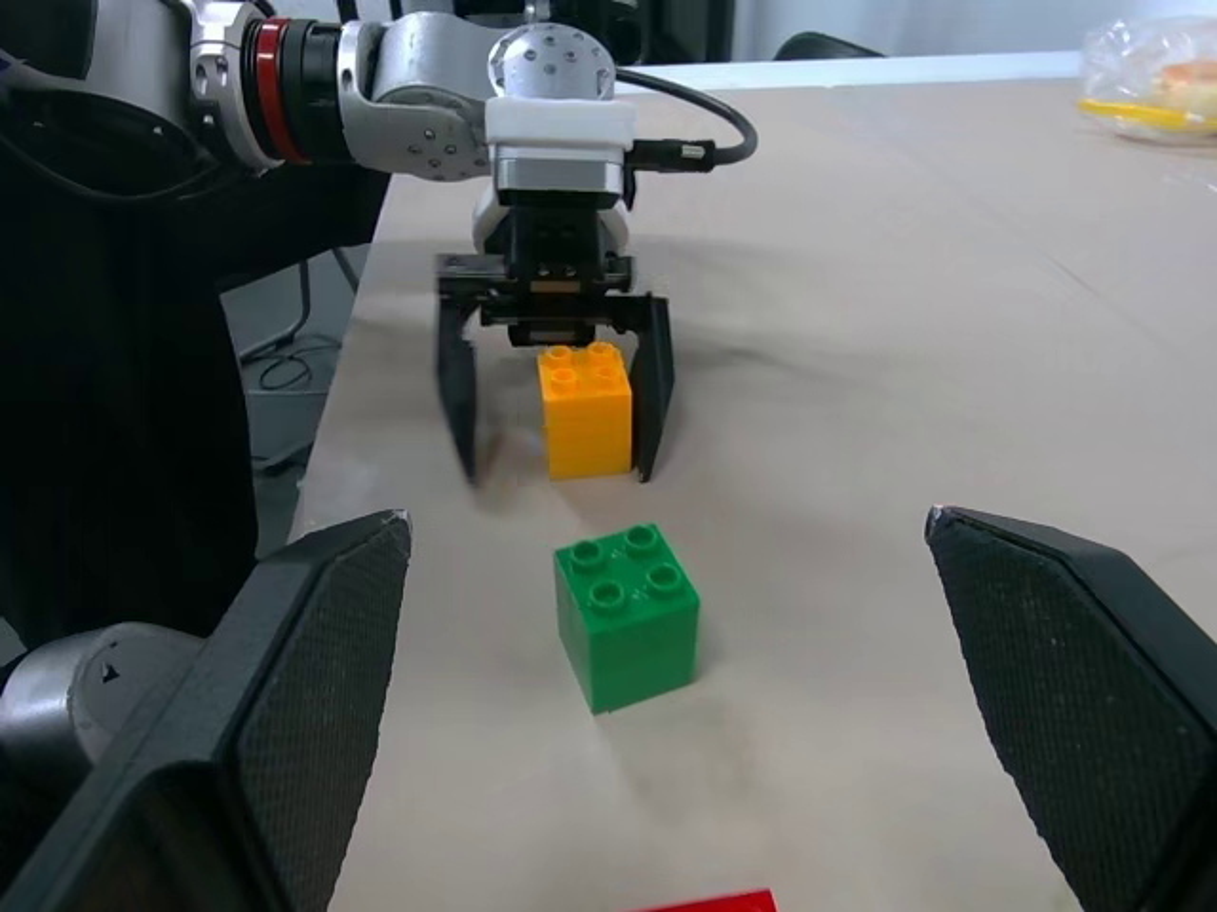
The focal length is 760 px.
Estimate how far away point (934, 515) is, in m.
0.101
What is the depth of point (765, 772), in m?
0.184
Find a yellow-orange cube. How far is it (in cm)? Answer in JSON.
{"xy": [580, 409], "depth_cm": 25.6}
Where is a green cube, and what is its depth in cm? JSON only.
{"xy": [628, 614], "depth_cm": 18.4}
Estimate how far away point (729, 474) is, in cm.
27.4
